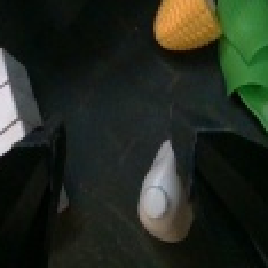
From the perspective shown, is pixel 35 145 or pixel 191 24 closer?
pixel 35 145

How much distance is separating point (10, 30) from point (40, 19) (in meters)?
0.028

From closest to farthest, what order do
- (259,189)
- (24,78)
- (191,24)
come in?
1. (259,189)
2. (191,24)
3. (24,78)

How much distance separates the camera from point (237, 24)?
0.733 feet

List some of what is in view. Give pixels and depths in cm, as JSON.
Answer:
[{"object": "small white bottle", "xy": [163, 198], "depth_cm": 17.1}]

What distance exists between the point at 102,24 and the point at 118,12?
0.014 meters

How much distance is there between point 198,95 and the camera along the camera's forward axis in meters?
0.241

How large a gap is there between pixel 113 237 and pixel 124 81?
8.0cm

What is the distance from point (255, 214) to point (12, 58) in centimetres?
21.1

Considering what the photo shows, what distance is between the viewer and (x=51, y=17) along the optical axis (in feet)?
0.907

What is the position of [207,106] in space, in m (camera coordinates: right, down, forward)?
(0.047, -0.014, 0.238)

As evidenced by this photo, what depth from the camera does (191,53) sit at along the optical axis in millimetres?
245

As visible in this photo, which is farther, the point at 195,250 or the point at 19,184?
the point at 195,250

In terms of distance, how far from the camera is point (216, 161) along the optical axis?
106 millimetres

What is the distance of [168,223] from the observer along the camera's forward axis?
0.586 ft

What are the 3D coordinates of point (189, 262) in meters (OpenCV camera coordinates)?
(0.033, 0.057, 0.229)

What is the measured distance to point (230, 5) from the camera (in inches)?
8.97

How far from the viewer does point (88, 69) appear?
0.263 m
